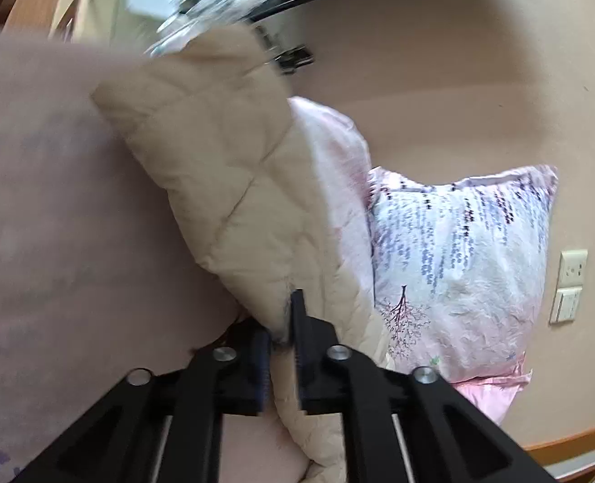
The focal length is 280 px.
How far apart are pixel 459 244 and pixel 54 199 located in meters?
0.488

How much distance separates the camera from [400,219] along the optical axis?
0.419 m

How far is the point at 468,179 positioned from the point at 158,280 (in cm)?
51.3

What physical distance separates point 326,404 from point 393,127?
545mm

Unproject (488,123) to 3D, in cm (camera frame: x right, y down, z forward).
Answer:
(37.9, -22.2, 41.9)

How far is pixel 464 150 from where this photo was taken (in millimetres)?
454

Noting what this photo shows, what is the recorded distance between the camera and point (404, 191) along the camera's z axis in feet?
1.503

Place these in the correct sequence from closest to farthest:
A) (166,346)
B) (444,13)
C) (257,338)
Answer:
(257,338) < (166,346) < (444,13)

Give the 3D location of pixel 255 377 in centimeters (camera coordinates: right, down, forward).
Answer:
(-1.1, 3.9, 7.3)

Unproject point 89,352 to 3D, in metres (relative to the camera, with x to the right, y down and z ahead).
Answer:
(-0.078, 0.044, 0.078)

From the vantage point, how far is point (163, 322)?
0.114 m

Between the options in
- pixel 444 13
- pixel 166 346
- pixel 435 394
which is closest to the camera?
pixel 435 394

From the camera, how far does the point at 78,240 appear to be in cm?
8.0

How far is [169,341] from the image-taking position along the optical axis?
0.115 metres

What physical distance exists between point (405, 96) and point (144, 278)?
1.811 feet

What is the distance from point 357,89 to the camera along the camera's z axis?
505 millimetres

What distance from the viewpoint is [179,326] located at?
0.122 meters

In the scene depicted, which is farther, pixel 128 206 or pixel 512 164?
pixel 512 164

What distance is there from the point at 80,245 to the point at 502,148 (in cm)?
61.7

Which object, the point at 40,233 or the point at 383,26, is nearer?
the point at 40,233

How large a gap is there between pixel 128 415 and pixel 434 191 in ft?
1.669

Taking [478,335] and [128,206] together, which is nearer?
[128,206]

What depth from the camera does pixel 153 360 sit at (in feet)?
0.345
